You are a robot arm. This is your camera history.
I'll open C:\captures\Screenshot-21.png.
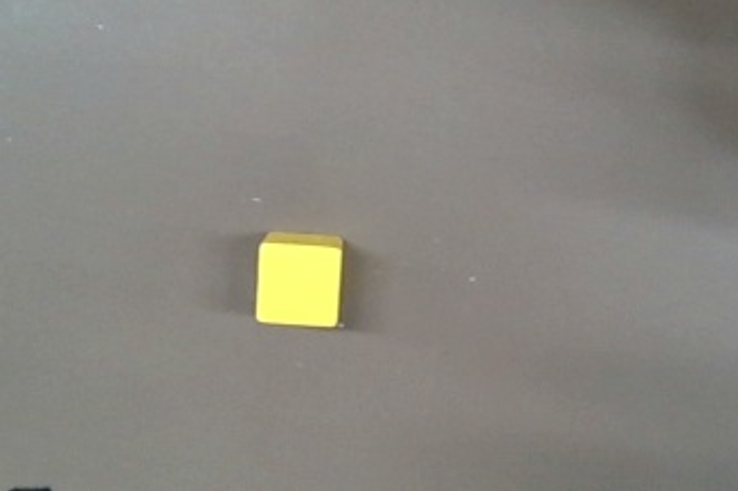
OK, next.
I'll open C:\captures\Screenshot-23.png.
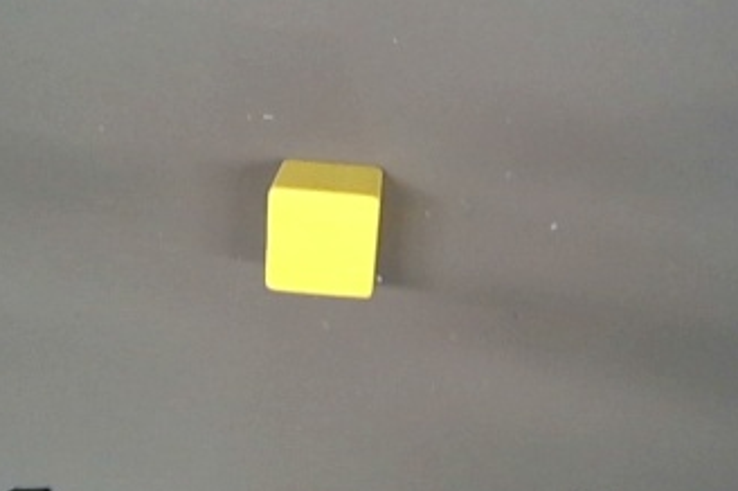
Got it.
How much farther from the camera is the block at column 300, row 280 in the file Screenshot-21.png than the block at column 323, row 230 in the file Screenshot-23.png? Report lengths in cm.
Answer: 13.8 cm
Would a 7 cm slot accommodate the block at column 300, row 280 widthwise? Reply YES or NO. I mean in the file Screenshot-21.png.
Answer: YES
